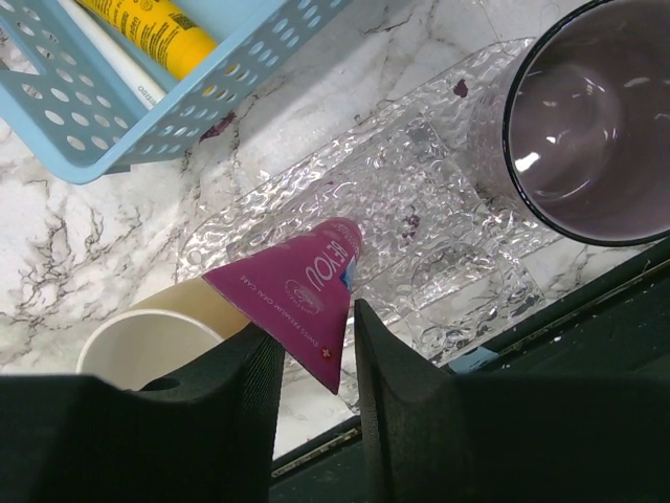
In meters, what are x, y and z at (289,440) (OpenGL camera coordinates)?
(-0.036, -0.133, -0.295)

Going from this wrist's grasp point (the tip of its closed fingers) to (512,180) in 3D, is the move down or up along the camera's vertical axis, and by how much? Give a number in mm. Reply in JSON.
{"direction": "up", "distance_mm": 47}

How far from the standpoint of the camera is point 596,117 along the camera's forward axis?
217 mm

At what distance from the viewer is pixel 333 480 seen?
29.9 cm

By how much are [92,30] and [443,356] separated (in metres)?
0.292

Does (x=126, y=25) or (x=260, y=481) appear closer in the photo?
(x=260, y=481)

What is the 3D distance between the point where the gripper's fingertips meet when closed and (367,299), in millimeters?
118

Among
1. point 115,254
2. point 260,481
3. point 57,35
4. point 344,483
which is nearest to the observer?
point 260,481

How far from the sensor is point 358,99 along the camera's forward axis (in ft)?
0.784

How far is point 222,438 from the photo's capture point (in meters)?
0.070

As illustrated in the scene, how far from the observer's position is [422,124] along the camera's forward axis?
23.8cm

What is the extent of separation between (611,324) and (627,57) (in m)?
0.158

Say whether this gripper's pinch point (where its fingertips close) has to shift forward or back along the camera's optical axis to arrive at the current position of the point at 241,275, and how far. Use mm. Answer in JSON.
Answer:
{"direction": "back", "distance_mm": 32}

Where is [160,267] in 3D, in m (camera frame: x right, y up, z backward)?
(-0.120, -0.008, -0.275)

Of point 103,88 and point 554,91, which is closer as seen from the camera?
point 554,91

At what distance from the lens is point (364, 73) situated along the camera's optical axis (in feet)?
0.773

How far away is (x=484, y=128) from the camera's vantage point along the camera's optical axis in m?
0.188

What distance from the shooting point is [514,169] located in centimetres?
15.2

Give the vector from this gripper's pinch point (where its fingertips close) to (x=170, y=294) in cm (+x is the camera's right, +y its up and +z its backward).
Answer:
(-6.9, 0.2, -3.4)

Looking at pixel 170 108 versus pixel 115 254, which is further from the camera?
pixel 115 254

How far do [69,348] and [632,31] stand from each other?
37.3cm

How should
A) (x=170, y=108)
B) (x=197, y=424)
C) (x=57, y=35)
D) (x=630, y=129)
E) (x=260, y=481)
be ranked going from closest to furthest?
(x=197, y=424), (x=260, y=481), (x=170, y=108), (x=630, y=129), (x=57, y=35)

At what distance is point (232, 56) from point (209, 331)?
0.112m

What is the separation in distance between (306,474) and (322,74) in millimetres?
274

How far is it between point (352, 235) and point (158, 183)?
135 mm

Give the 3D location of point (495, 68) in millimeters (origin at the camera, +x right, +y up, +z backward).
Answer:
(88, 105, -227)

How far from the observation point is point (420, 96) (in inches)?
9.25
